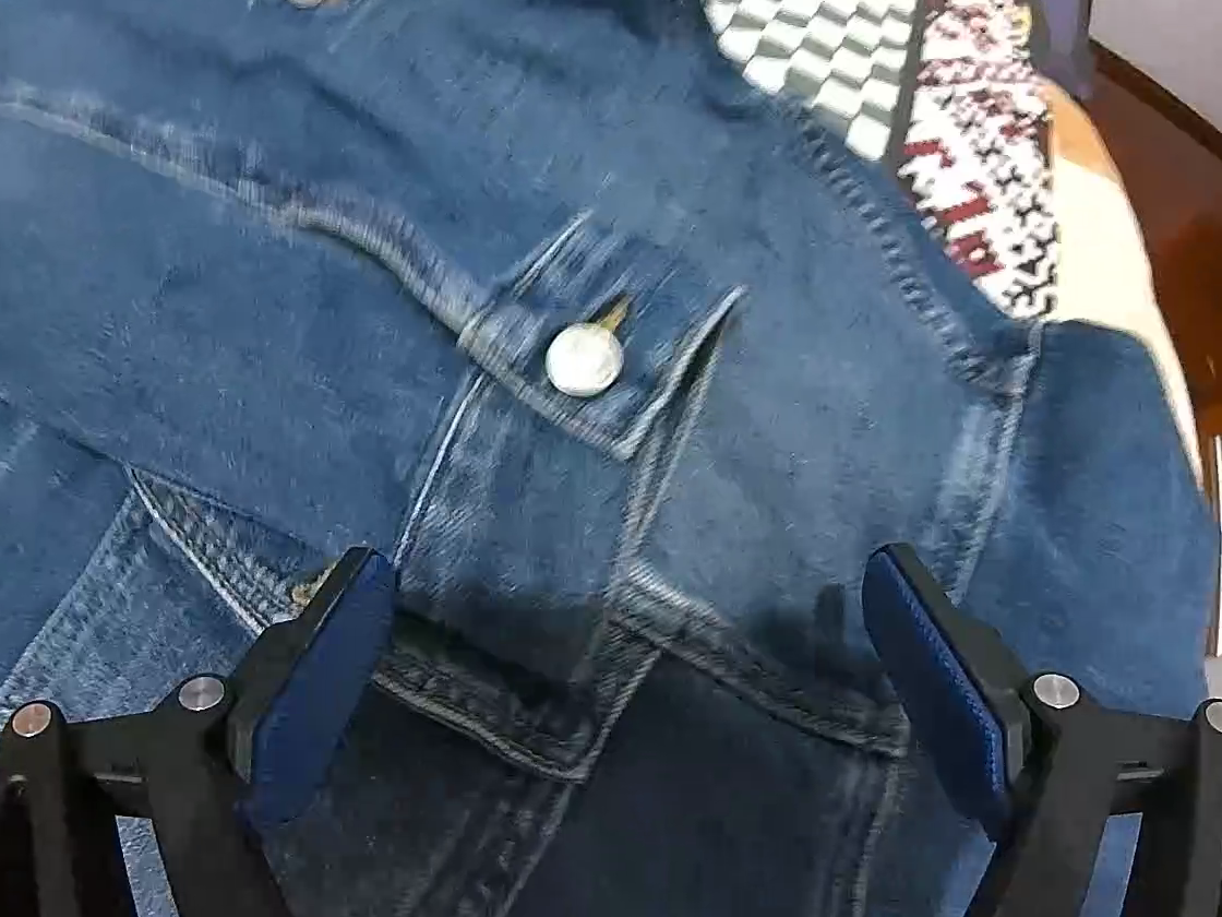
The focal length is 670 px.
> How much is the width of the metal button at (586, 357)? Answer in millimetres.
17
